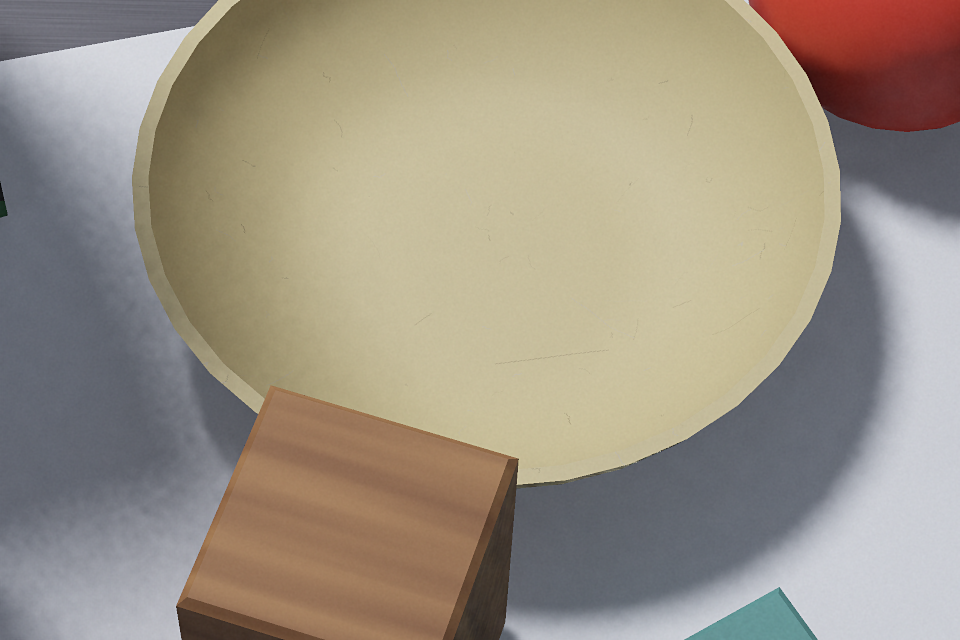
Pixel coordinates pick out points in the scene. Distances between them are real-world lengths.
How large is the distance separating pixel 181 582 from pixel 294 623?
76 mm

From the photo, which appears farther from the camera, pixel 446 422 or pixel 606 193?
pixel 606 193

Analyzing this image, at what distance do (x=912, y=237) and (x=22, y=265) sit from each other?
173mm

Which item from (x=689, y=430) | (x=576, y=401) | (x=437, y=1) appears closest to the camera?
(x=689, y=430)

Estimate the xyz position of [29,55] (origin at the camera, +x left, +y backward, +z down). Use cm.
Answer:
(9.1, -52.6, -5.4)

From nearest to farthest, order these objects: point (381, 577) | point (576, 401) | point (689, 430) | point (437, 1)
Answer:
point (381, 577)
point (689, 430)
point (576, 401)
point (437, 1)

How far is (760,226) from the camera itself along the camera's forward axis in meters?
0.490

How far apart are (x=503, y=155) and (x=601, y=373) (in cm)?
5.3

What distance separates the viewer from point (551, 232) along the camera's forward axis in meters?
0.501

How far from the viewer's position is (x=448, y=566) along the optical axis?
39.7cm

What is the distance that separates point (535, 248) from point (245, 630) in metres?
0.130

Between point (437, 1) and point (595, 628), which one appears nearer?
point (595, 628)

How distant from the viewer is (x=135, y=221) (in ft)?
1.537

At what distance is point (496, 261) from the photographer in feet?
1.631

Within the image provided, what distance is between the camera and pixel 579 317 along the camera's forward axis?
1.610 ft

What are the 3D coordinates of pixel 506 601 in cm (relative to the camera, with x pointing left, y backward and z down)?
(-0.5, -45.2, 4.9)

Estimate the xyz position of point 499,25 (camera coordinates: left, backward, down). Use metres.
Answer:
(-0.004, -0.517, -0.059)

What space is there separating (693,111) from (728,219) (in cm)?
2.5

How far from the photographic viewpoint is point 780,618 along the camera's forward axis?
43.0 cm

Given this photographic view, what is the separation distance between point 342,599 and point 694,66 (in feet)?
0.521

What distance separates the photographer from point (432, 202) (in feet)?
1.653

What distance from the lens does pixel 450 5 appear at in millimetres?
516

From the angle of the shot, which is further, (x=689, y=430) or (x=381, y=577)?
(x=689, y=430)
